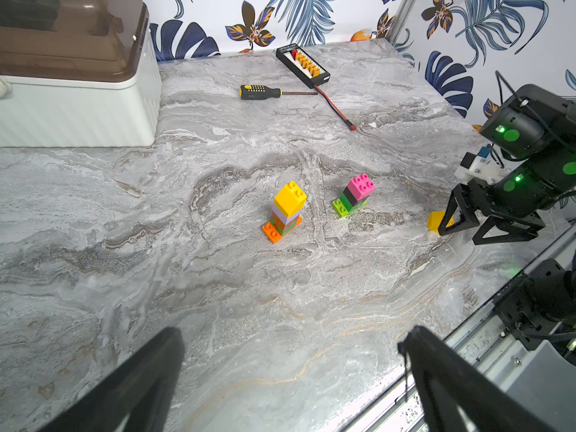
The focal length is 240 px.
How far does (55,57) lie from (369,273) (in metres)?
0.505

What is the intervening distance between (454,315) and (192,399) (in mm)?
394

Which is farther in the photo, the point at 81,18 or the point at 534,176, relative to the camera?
the point at 534,176

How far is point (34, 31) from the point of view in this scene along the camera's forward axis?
27.1 centimetres

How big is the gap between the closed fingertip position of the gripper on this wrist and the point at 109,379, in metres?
0.059

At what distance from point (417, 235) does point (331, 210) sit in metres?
0.168

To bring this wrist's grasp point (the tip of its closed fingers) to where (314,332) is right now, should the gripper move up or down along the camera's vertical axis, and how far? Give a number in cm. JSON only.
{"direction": "down", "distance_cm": 10.7}

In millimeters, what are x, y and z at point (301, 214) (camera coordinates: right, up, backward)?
(25, 4, -424)

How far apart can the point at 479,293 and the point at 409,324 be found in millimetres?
154

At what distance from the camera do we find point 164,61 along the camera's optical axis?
54.9 cm

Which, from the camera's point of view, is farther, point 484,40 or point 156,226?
point 484,40

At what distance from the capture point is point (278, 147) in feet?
1.585

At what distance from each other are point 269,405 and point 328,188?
32.2 cm

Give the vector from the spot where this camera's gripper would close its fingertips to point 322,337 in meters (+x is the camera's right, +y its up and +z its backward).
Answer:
(0.046, -0.112, -0.248)

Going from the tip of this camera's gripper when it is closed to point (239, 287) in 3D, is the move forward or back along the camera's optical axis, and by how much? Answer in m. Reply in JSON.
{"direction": "forward", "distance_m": 0.260}

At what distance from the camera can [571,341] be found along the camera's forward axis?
37.1cm

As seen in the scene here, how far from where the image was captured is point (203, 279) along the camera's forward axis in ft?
1.162

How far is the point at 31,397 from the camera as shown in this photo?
27.7cm

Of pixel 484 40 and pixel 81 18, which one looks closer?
pixel 81 18

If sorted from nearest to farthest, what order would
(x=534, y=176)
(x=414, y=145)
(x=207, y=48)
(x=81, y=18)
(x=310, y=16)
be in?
(x=81, y=18)
(x=534, y=176)
(x=414, y=145)
(x=207, y=48)
(x=310, y=16)

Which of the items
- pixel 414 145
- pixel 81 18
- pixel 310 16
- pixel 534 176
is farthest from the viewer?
pixel 310 16

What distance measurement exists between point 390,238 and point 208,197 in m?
0.327

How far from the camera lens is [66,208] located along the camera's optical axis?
36.8 centimetres

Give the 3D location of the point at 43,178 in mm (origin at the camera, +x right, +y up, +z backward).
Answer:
(-375, 55, -382)

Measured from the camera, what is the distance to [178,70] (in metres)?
0.536

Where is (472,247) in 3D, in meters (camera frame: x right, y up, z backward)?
(0.351, -0.055, -0.450)

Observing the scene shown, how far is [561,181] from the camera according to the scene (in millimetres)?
283
